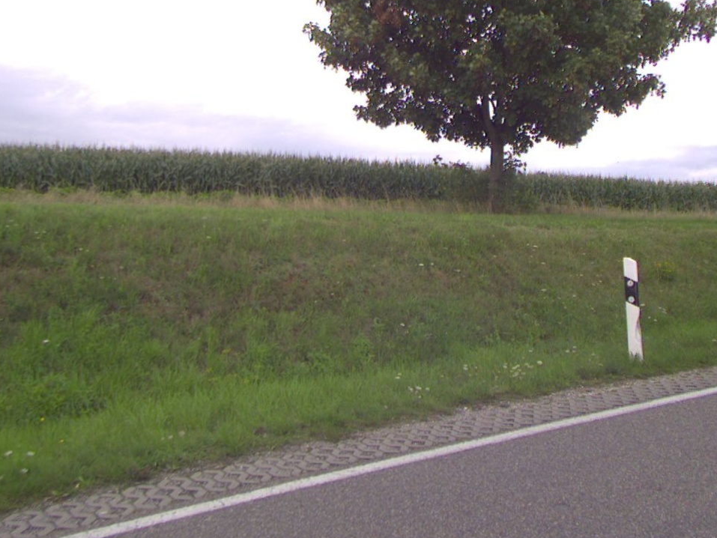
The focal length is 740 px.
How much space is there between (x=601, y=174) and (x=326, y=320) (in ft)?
91.9

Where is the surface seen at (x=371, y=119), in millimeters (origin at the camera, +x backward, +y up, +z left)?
(-21195, 4135, -385)

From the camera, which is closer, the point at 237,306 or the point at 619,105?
the point at 237,306

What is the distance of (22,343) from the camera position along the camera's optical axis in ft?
21.0

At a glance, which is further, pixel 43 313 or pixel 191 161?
pixel 191 161

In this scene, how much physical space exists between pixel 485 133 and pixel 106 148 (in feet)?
47.8

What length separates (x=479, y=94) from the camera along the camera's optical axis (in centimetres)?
1822

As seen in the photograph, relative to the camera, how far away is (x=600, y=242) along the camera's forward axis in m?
11.5

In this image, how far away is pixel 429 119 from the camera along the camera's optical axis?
1835 cm

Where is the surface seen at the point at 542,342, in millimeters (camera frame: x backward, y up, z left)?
(-8508, -789, -2088)

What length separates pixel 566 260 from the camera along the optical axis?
10.8m

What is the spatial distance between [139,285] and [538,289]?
5.21 m

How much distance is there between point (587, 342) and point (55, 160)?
21.3 m

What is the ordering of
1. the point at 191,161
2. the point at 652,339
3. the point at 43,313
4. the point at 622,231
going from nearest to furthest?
the point at 43,313
the point at 652,339
the point at 622,231
the point at 191,161

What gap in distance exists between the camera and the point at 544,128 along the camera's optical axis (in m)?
17.8

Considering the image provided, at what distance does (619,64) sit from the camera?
1788 centimetres

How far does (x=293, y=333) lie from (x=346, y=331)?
2.11 ft

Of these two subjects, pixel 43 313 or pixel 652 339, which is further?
pixel 652 339

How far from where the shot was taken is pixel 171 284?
25.4ft

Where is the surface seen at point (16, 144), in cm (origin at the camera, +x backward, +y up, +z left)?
(-2639, 429, 1223)

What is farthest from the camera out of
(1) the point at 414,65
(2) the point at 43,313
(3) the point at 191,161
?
(3) the point at 191,161

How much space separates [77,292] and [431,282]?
426cm

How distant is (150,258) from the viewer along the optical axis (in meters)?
7.90
